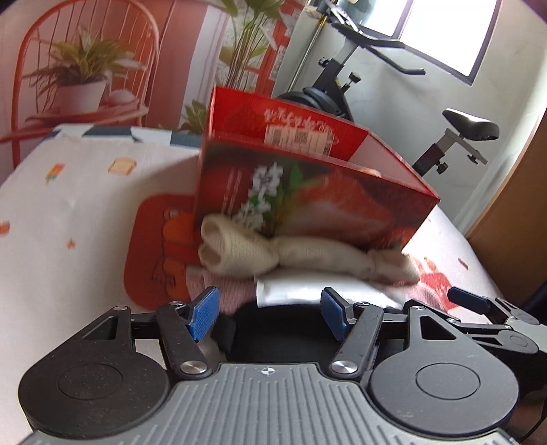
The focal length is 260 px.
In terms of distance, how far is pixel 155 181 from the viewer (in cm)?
34.3

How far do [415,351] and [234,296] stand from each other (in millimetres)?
173

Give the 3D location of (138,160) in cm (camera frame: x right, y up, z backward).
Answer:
(-21.3, 11.6, -37.0)

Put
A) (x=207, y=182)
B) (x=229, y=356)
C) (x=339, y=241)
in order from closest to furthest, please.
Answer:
(x=229, y=356)
(x=207, y=182)
(x=339, y=241)

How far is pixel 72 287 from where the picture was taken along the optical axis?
0.614 feet

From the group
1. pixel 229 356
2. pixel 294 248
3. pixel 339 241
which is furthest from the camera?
pixel 339 241

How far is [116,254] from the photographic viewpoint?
23.5cm

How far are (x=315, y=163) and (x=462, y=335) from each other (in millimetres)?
198

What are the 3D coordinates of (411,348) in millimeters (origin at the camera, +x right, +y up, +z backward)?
(43, -35, -63)

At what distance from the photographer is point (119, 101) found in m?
0.57

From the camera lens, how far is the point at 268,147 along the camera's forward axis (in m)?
0.21

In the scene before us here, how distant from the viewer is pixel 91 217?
255 millimetres

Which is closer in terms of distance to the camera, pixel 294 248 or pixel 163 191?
pixel 294 248

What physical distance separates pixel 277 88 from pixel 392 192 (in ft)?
4.32

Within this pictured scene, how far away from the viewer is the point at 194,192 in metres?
0.35

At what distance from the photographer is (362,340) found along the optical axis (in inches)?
2.85

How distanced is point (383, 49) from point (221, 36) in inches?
35.70

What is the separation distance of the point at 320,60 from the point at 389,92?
0.39 meters

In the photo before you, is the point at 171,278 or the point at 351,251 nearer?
the point at 171,278

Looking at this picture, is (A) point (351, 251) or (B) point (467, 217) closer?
(A) point (351, 251)

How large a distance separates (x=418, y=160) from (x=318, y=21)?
1040 mm

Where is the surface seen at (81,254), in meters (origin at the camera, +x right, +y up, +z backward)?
(-0.197, -0.024, -0.216)

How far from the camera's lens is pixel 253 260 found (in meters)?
0.23
